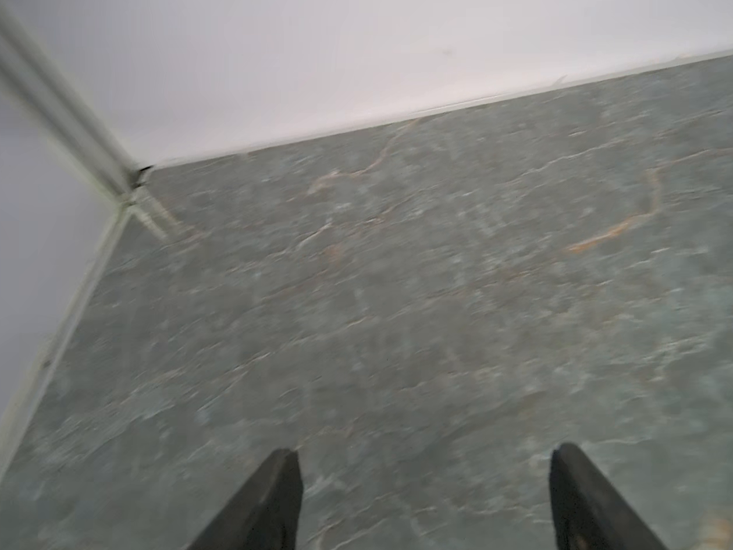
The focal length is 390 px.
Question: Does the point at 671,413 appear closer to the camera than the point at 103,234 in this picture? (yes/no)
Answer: yes

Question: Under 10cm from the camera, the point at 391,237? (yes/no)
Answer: no

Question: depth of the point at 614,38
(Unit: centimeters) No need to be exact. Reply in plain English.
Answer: Roughly 37cm from the viewpoint.

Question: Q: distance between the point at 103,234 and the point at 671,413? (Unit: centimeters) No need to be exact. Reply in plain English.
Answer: That's roughly 52cm.

